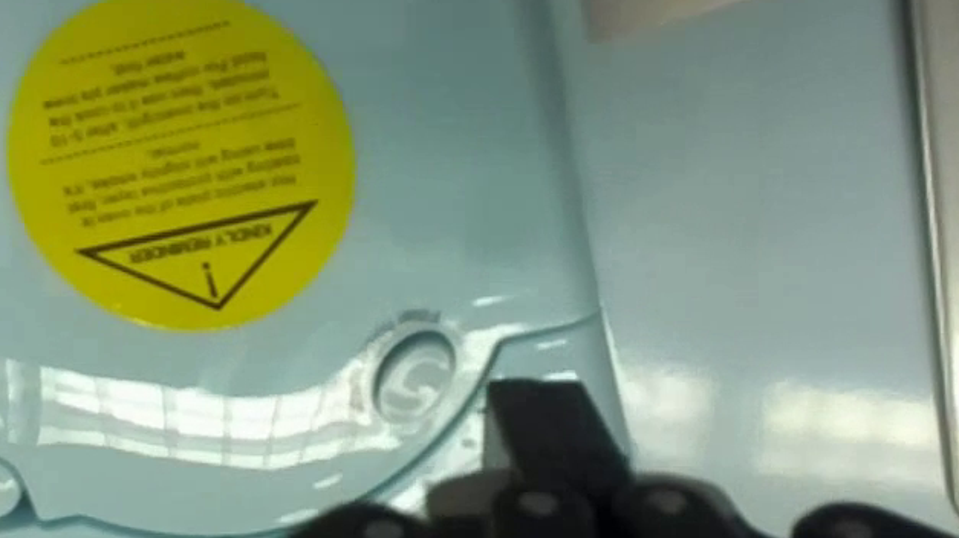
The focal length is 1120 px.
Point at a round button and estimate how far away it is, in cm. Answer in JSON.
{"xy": [416, 376], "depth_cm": 21.8}
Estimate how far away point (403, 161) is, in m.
0.20
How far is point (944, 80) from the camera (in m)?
0.19
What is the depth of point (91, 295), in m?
0.22
